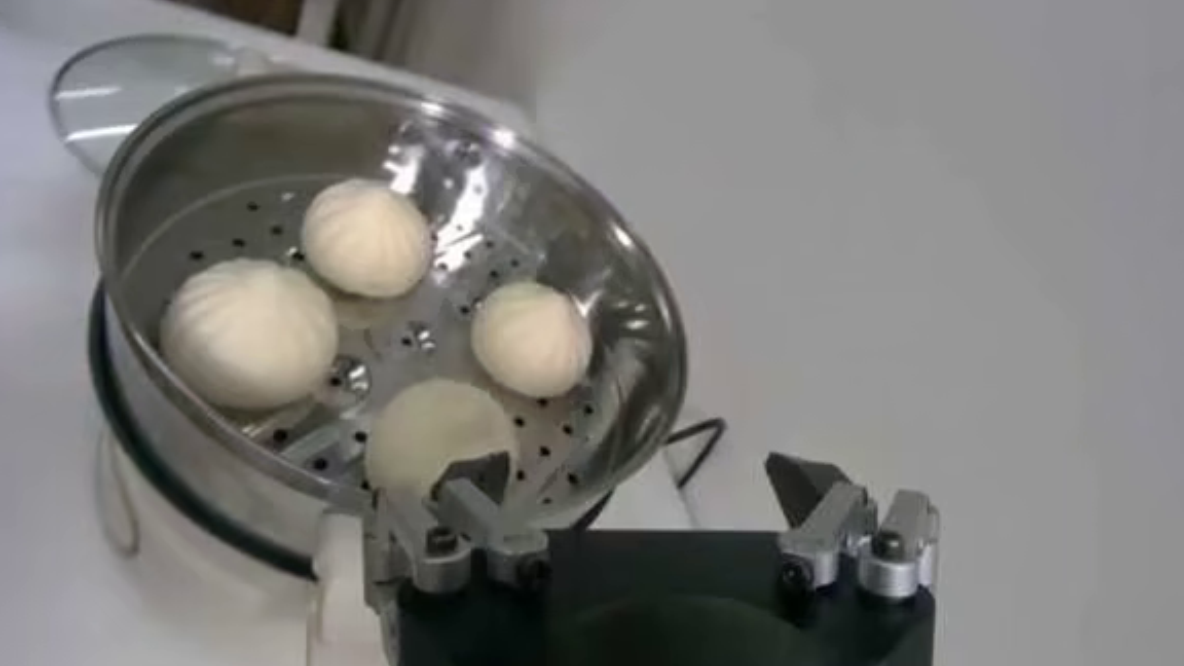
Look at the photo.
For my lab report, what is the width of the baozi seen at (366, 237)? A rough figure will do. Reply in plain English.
To fit around the baozi seen at (366, 237), the fingers should spread 7 cm.
